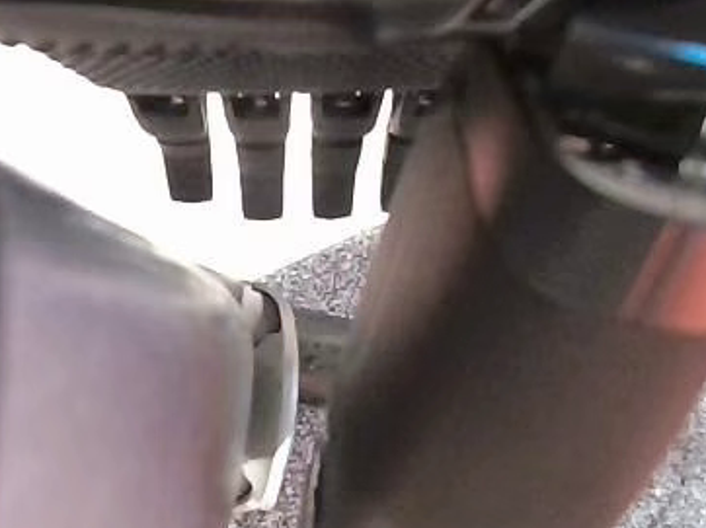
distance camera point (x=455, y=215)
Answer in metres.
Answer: 0.071 metres
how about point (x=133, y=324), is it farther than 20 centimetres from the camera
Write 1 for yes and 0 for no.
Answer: 0
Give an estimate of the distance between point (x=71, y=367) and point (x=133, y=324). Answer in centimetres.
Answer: 1.2 centimetres
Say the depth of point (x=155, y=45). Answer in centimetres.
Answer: 7.2 centimetres
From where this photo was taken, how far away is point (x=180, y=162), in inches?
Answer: 5.3 inches
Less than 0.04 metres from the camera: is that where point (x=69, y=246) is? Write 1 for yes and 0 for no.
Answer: 0
